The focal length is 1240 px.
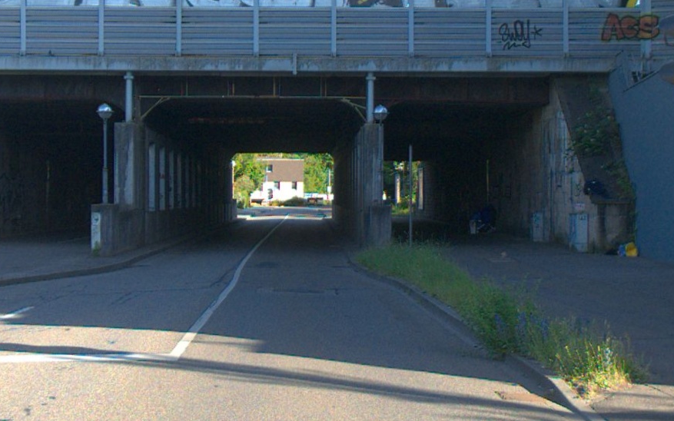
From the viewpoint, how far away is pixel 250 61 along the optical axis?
39855mm

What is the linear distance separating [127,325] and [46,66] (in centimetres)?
2520

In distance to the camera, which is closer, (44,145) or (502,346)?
(502,346)

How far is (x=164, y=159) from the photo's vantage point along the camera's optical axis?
47.3 m

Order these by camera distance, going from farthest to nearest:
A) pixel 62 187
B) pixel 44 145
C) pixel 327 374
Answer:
pixel 62 187 → pixel 44 145 → pixel 327 374

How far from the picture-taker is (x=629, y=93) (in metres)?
36.1

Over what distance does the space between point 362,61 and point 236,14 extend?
14.2 ft

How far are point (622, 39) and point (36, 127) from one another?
2585 centimetres

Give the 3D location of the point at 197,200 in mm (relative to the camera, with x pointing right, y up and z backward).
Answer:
(-6752, 443, -60172)

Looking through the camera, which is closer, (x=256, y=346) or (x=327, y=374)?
(x=327, y=374)

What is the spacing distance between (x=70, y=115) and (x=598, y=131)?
22.2 meters

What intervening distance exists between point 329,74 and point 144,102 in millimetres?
6298

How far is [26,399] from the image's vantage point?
10031mm

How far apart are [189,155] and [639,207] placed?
2706cm

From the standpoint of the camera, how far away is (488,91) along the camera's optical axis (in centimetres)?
4206

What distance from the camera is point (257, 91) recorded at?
41907mm

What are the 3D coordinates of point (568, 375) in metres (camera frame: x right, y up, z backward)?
(2.15, -1.47, -11.59)

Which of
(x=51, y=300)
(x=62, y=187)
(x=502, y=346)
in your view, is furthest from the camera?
(x=62, y=187)

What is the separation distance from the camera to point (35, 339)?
14.6 m

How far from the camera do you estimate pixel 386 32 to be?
40.2m

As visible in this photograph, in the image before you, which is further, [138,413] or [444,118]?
[444,118]

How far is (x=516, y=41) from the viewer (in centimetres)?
4022

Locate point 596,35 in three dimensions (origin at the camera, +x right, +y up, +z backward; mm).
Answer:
(8420, 5403, -40280)
